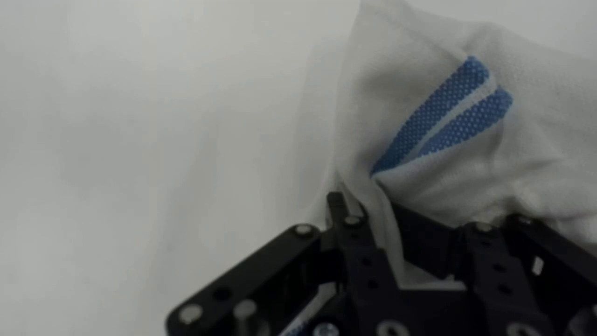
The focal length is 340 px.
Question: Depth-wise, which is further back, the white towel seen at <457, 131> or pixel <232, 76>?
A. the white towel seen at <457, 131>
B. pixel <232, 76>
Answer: B. pixel <232, 76>

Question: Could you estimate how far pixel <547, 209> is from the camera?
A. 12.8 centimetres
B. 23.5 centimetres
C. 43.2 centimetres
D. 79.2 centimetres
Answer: A. 12.8 centimetres

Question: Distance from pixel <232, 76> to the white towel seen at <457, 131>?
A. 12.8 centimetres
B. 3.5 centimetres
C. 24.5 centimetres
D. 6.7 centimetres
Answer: A. 12.8 centimetres

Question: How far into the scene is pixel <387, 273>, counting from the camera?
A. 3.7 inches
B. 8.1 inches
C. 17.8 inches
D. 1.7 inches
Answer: A. 3.7 inches

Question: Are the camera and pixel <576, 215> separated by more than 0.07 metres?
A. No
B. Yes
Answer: B. Yes

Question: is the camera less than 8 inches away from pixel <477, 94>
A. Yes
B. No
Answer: A. Yes

